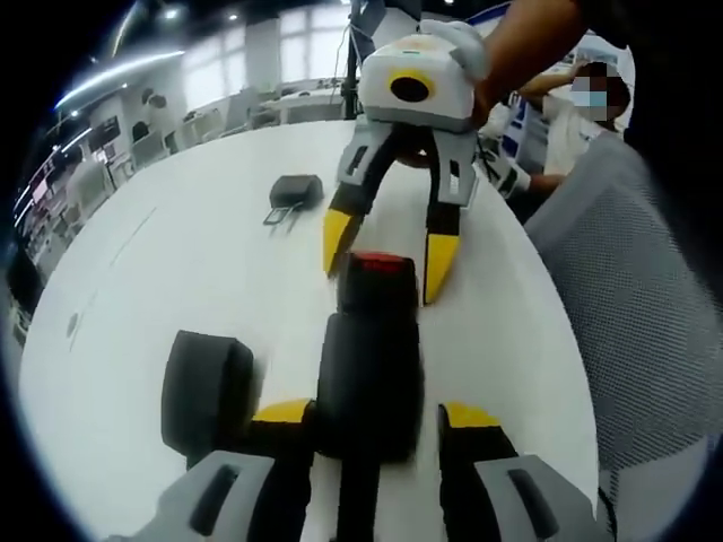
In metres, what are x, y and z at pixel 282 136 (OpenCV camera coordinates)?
(-0.219, -0.388, 0.475)

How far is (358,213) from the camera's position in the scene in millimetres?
173

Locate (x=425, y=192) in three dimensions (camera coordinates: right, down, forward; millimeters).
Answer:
(70, -128, 283)

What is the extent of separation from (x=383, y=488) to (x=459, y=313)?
0.432 ft

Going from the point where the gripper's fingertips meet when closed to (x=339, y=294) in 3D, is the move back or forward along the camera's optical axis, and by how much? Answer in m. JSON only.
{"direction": "forward", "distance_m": 0.037}

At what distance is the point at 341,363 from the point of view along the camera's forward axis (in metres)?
0.11

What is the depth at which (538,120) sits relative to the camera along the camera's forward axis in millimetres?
653

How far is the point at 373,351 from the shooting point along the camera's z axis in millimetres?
118

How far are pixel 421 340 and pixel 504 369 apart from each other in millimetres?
65

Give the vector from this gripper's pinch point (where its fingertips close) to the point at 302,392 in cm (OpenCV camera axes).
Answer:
(-4.5, 0.2, 1.6)

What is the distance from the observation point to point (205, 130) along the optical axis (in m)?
2.21

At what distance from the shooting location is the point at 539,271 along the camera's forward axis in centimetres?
20.7

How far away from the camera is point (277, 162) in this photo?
1.152ft

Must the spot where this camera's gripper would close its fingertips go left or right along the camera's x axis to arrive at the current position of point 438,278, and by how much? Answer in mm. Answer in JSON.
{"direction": "right", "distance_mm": 43}

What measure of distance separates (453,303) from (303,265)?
12.6 centimetres

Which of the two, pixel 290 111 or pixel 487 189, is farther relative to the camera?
pixel 290 111

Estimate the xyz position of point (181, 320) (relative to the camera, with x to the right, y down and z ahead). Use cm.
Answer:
(-16.0, 2.4, 15.5)

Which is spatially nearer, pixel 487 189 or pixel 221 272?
pixel 221 272

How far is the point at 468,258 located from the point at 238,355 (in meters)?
0.20

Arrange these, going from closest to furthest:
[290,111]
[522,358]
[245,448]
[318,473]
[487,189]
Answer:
[245,448]
[318,473]
[522,358]
[487,189]
[290,111]

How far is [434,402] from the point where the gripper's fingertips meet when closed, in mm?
39

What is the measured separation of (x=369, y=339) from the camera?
12.2cm

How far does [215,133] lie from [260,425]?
11.032 ft

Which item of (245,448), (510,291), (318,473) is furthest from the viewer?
(510,291)

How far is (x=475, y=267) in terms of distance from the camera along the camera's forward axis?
20.4 centimetres

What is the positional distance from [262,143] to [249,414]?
55.8 cm

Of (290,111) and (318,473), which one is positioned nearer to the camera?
(318,473)
